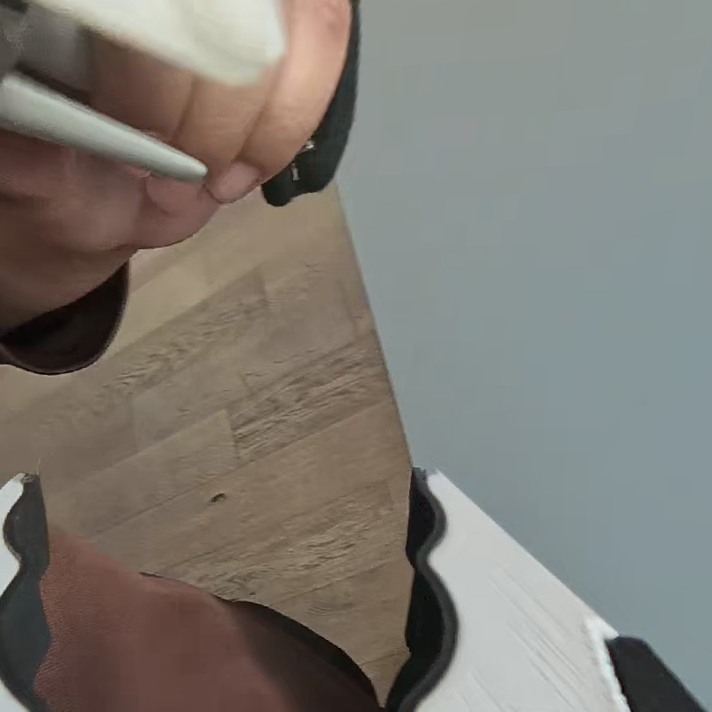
> Please report the distance between the lens and point <251, 520>. Report lengths in feet.
4.8 feet
> Please report the distance between the lens and point <1, 439>. Report lengths in feet.
6.3 feet
> Please report the distance between the lens and point <327, 71>. Report lengths in feet.
0.6 feet
> Please report the distance between the lens and point <449, 638>. Report lengths in feet.
0.3 feet
> Please report the distance between the lens and point <30, 245>. Report lengths in feet.
0.8 feet
> Please report the distance between the lens and point <79, 508>. Report lengths in feet.
5.5 feet
> How far off is point <1, 439> from point <30, 245> (feet)?
6.4 feet
